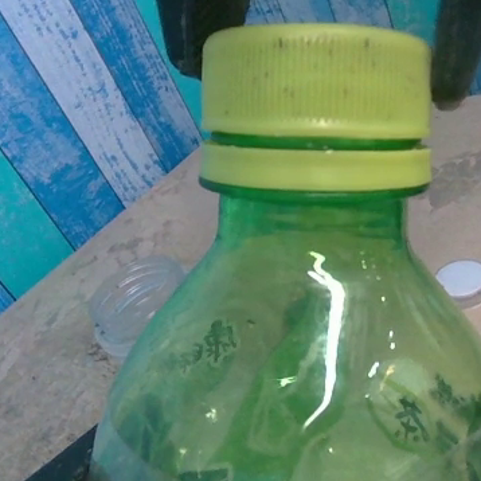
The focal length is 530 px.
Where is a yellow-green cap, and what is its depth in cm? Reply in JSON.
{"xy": [323, 82], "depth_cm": 6.1}
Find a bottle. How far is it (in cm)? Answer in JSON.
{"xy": [307, 407], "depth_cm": 5.8}
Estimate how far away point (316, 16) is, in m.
0.737
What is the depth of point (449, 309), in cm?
7.5
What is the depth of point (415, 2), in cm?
65.8
